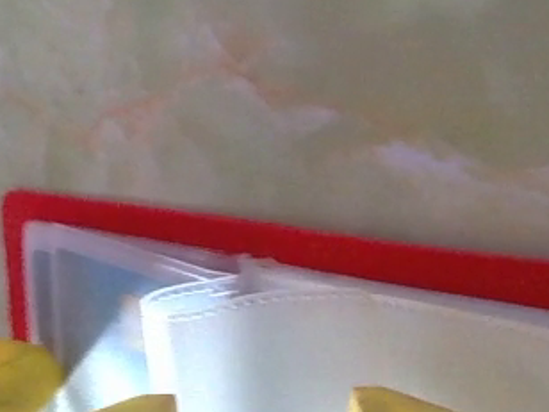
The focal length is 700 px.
Is it more than 2.9 inches from the camera to the point at [239, 238]? True or false?
true
Measure how far the point at [106, 6] and the point at [100, 254] are from each other. (Unit: inches) Round it.
roughly 2 inches
The point at [106, 6] or the point at [469, 375]: which one is farther away from the camera?
the point at [106, 6]
The point at [532, 321] and the point at [539, 131]: distance, in inches? Round it.
roughly 1 inch
please estimate depth for the point at [330, 277]
(Unit: inches) Round it.
roughly 5 inches
If you stretched a string from the point at [469, 375] straight to the point at [239, 238], how long would it be, in inches? Round it.
roughly 2 inches
How far back from the lens is the point at [539, 131], in inches? Round it.
roughly 4 inches
Work out how much farther the point at [100, 254] lies from the camera than the point at [532, 321] does. (Unit: inches) Round it.
roughly 2 inches
